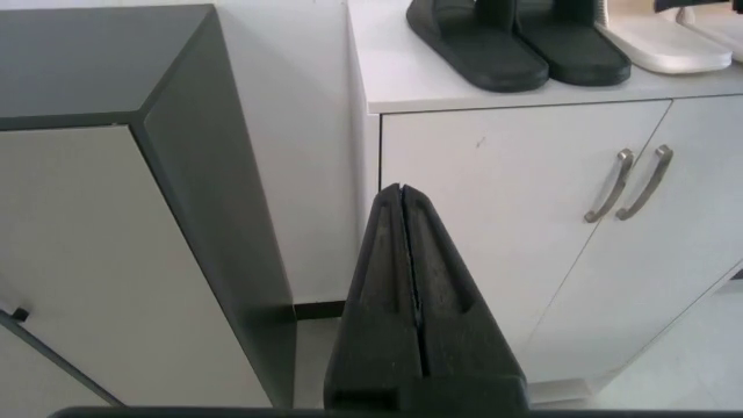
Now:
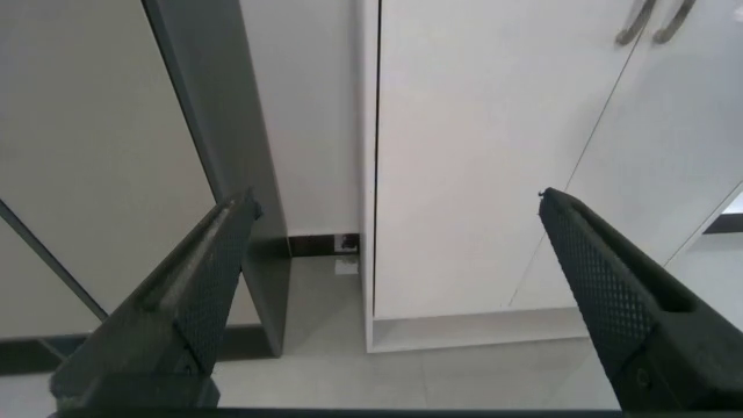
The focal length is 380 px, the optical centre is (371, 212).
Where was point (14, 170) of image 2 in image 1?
[50, 319]
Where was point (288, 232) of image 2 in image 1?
[294, 300]
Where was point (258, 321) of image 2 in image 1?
[268, 402]
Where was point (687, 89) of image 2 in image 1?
[651, 242]
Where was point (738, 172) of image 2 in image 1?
[705, 289]
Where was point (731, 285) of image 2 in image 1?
[716, 339]
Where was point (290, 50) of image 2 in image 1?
[291, 159]
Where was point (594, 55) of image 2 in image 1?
[565, 227]
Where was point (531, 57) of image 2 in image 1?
[507, 233]
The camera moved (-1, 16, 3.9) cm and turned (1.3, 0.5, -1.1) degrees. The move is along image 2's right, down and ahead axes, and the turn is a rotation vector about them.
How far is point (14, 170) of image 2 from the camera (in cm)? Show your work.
Same point in image 1: (50, 319)
Lens distortion: small
Without the rotation = (50, 319) rotated by (-1.3, -0.5, 1.1) degrees = (40, 323)
Parallax in y = 323 − 170 = 153 px
Pixels from centre = 323 − 212 = 111 px
Depth = (focal length × move down − pixels from centre × move ahead) ÷ parallax = (380 × 16 − 111 × 3.9) ÷ 153 = (6080 − 432.9) ÷ 153 = 5647.1 ÷ 153 = 36.9 cm
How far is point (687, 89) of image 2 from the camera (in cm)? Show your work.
Same point in image 1: (651, 242)
Lens distortion: small
Without the rotation = (651, 242) rotated by (-1.3, -0.5, 1.1) degrees = (646, 256)
Parallax in y = 256 − 89 = 167 px
Pixels from centre = 256 − 212 = 44 px
Depth = (focal length × move down − pixels from centre × move ahead) ÷ parallax = (380 × 16 − 44 × 3.9) ÷ 167 = (6080 − 171.6) ÷ 167 = 5908.4 ÷ 167 = 35.4 cm
